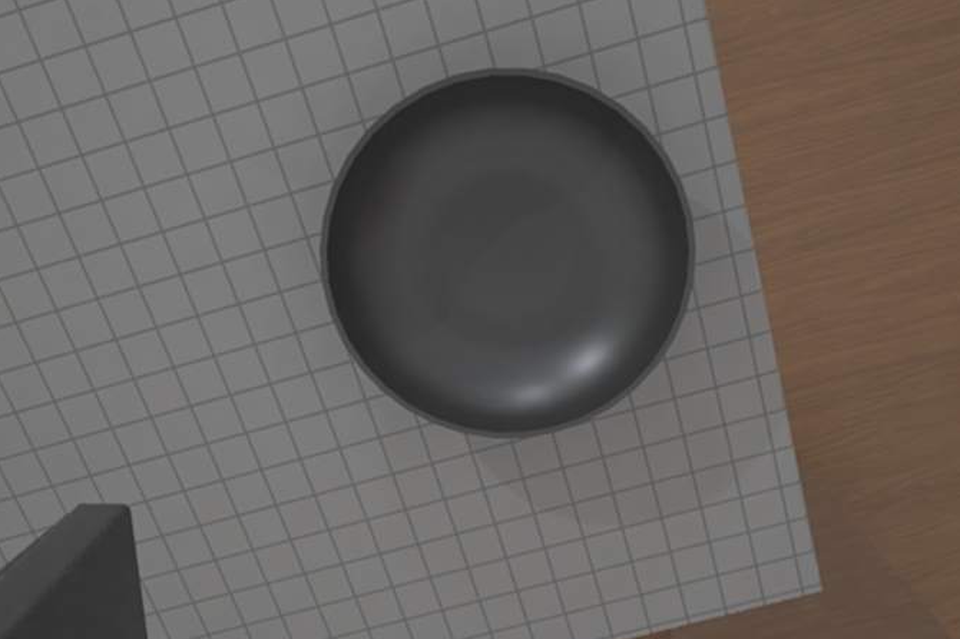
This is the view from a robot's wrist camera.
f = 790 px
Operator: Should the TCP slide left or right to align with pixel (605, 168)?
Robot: That's right.
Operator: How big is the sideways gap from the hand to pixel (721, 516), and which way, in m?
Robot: Should be 0.112m right.
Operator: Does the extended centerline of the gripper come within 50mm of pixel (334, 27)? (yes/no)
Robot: No.
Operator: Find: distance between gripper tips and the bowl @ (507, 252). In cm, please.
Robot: The bowl @ (507, 252) is 29.3cm away.
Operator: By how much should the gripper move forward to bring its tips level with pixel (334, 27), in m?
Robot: 0.296m along the approach axis.
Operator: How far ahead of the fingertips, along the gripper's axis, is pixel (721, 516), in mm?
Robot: Estimated 297mm.
